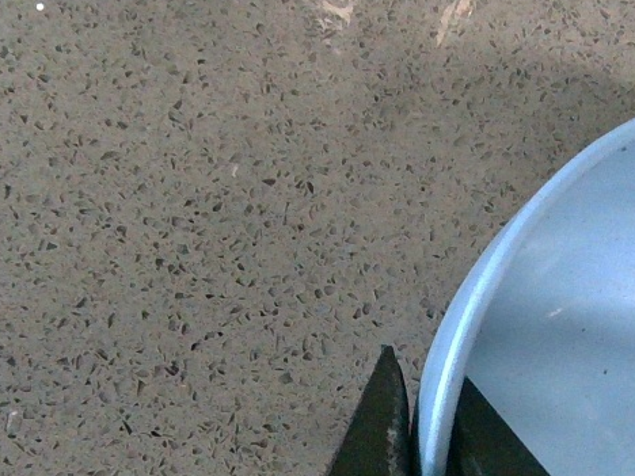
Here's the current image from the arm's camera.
I want to know how far pixel column 191, row 16 is from the camera. I need it in cm.
=> Relative to the camera, pixel column 191, row 16 sits at a depth of 17 cm.
Tell me if pixel column 394, row 193 is nearer to the camera than 7.7 cm. Reply YES or NO.
=> NO.
Need depth of pixel column 261, row 140 from the camera. I need it in cm.
=> Looking through the camera, pixel column 261, row 140 is about 16 cm away.
Distance, pixel column 601, row 83 to pixel column 394, row 193 (cm)?
=> The distance from pixel column 601, row 83 to pixel column 394, row 193 is 8 cm.
Along the viewing direction, how far away is pixel column 333, row 274 (cm)?
=> Seen from the camera, pixel column 333, row 274 lies at a depth of 15 cm.
At what distance from the camera does pixel column 130, row 118 appear (cm)?
=> The camera sees pixel column 130, row 118 at a depth of 16 cm.
What is the depth value of pixel column 601, row 83 (cm)?
=> The depth of pixel column 601, row 83 is 17 cm.
What is the depth value of pixel column 60, row 143 (cm)?
=> From where the picture was taken, pixel column 60, row 143 is about 16 cm away.
